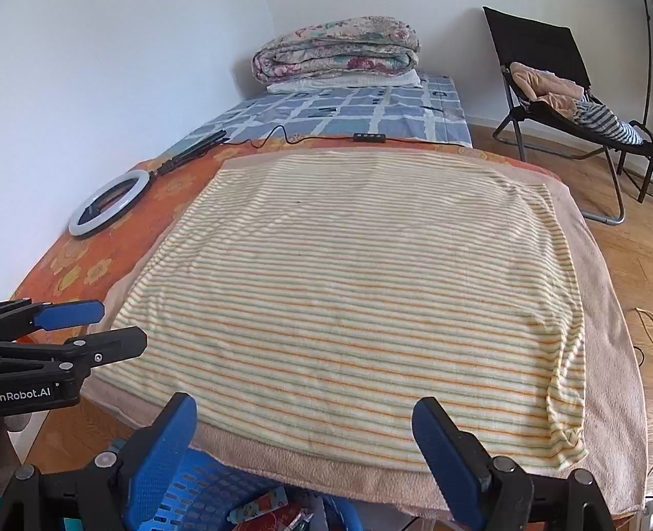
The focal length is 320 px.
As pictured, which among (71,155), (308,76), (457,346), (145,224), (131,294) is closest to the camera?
(457,346)

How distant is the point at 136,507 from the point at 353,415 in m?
0.201

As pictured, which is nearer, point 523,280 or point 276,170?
point 523,280

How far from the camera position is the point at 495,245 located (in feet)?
1.149

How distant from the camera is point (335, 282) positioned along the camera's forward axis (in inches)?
13.11

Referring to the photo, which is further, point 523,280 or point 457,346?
point 523,280

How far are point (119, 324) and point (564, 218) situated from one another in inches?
25.84

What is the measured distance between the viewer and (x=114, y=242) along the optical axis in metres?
0.518

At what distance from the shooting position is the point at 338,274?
1.120 ft

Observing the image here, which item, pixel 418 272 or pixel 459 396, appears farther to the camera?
pixel 418 272

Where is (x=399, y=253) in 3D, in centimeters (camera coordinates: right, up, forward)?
(8.3, 1.5, 35.3)

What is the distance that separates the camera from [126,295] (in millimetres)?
365

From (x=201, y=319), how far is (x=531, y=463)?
0.347 metres

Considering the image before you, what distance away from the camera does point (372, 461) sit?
0.196 m

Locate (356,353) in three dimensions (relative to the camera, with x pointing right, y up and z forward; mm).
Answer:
(27, -77, 268)

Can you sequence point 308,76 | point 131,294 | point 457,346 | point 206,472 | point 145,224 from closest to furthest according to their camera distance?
point 457,346
point 206,472
point 131,294
point 145,224
point 308,76

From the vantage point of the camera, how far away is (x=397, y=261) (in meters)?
0.345

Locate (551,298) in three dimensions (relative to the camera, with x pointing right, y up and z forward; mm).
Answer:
(253, -26, 286)

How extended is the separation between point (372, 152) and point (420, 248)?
0.265 meters

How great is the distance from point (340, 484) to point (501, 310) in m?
0.222

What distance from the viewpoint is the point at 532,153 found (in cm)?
130.7

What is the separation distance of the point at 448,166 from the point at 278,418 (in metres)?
0.460

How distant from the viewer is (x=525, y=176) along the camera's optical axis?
472 millimetres
